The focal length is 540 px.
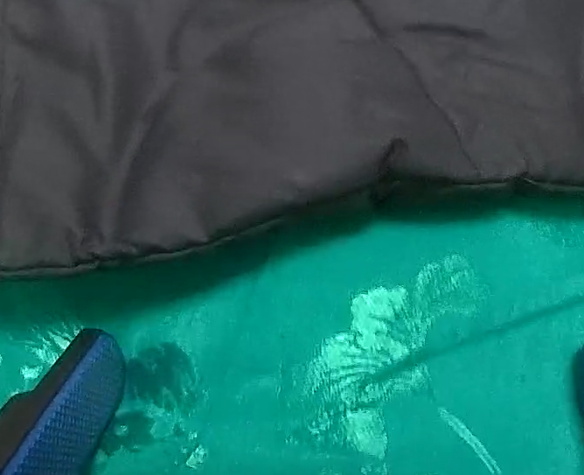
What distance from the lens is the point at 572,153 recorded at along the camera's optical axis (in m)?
0.110

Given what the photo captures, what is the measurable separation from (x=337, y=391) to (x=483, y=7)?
10.1 cm

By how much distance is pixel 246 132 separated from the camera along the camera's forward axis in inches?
4.28

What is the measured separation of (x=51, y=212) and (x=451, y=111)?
0.087 metres

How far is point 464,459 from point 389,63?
3.41 inches

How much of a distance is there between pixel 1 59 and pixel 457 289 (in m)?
0.123

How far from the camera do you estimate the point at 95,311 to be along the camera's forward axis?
0.365 ft

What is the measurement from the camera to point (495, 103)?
114mm

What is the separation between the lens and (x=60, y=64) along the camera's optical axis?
4.62 inches

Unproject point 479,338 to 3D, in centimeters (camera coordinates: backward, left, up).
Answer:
(-10.3, -3.7, -2.1)

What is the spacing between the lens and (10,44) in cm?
12.2

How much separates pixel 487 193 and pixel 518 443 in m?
0.057

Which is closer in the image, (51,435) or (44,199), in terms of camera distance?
(51,435)

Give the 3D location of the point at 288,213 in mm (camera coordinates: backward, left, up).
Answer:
(-104, 1, 5)

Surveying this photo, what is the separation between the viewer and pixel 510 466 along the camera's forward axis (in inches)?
3.59

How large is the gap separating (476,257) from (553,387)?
0.108 ft

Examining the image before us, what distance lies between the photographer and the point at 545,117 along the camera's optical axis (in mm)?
113

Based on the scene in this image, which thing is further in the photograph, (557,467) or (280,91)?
(280,91)

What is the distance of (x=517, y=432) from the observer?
9.4 centimetres

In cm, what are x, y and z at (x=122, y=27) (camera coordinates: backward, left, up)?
(-12.4, 4.4, 5.2)
